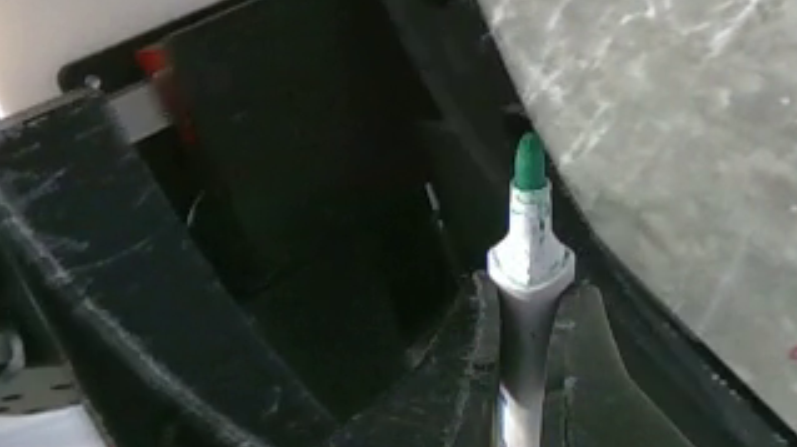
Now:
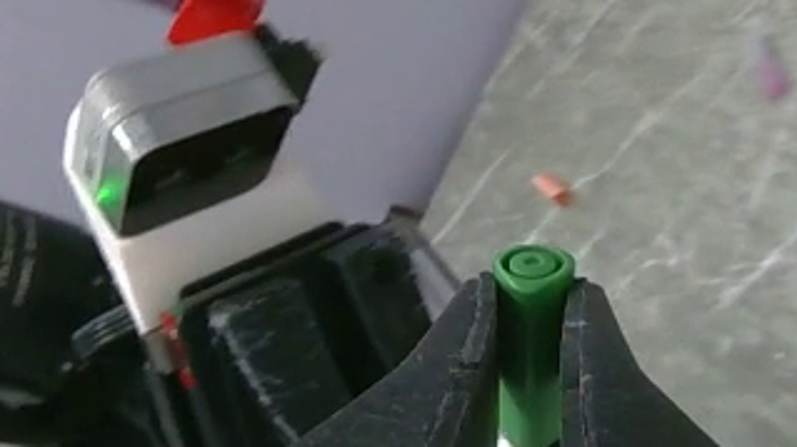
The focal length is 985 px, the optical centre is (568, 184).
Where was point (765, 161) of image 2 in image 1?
out of view
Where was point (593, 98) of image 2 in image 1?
out of view
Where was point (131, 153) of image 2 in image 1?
moved
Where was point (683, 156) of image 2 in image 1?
out of view
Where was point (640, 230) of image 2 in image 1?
out of view
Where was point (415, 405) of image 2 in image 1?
on the gripper
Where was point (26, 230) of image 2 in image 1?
moved
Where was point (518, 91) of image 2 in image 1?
out of view
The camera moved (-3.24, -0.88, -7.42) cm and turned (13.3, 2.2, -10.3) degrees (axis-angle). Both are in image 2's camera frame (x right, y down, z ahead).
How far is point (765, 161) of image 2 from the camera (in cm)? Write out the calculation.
Match in image 1: out of view, so can't triangulate
Depth ≈ 51.5 cm
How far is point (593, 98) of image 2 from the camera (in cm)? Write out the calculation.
Match in image 1: out of view, so can't triangulate
Depth ≈ 64.2 cm
